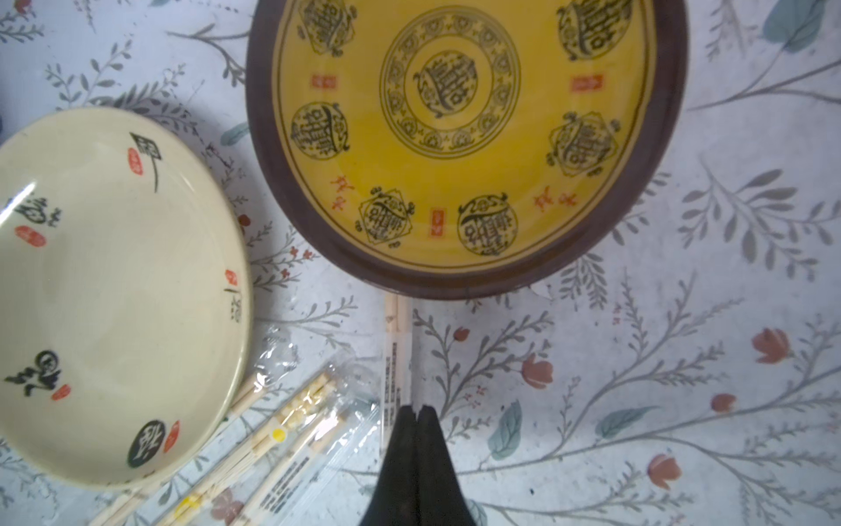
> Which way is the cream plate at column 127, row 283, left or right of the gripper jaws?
left
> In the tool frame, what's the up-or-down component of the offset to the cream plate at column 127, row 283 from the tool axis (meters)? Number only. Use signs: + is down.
-0.015
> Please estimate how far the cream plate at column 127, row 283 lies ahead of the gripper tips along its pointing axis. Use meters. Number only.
0.057
